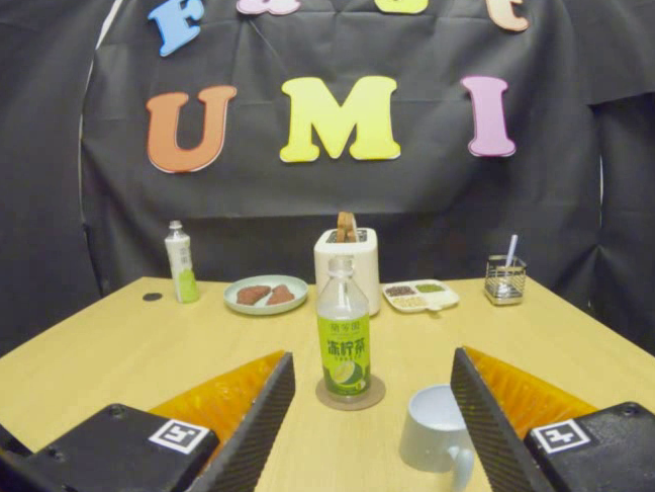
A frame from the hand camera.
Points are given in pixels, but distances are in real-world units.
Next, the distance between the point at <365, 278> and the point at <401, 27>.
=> 36.0 in.
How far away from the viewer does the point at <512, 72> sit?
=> 30.8 in.
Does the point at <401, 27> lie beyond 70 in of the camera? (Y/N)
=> N.
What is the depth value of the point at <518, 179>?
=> 33.7 in.
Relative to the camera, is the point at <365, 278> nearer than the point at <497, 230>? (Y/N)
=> Y.
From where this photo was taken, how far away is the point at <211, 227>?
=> 36.4 in.
